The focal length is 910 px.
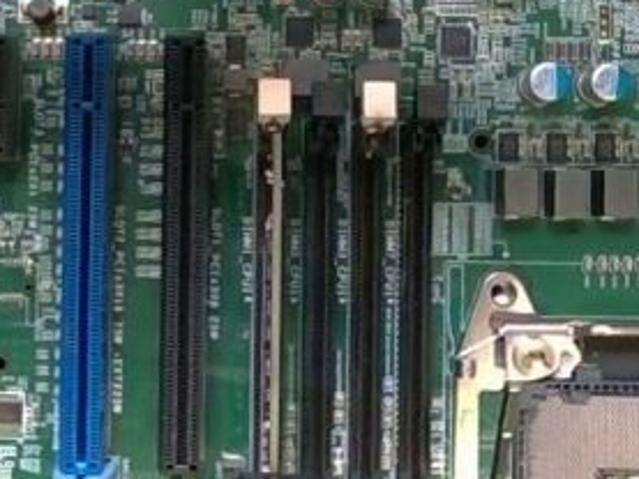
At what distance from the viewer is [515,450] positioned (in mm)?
201

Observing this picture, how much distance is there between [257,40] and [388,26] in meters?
0.028

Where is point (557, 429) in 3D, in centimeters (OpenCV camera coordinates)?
(4.9, 4.0, 20.2)

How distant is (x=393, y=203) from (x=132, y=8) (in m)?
0.070

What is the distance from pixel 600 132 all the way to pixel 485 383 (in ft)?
0.193

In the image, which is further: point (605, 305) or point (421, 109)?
point (605, 305)

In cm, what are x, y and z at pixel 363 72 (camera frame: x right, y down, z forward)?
(0.9, -3.5, 19.1)

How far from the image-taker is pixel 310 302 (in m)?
0.194

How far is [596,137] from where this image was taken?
0.657 ft

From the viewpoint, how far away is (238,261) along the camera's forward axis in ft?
0.638

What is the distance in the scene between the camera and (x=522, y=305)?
20.1 cm

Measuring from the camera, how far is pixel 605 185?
0.196m

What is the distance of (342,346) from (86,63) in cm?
8.0

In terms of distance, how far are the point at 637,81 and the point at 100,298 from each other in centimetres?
12.3

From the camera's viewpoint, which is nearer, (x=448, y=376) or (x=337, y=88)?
(x=337, y=88)

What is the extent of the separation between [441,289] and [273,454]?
0.050m

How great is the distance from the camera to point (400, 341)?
0.649ft

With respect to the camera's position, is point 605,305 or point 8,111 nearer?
point 8,111

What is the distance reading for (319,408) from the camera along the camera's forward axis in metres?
0.196

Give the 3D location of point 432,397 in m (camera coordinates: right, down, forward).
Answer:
(0.023, 0.033, 0.200)

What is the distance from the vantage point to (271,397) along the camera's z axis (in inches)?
7.61
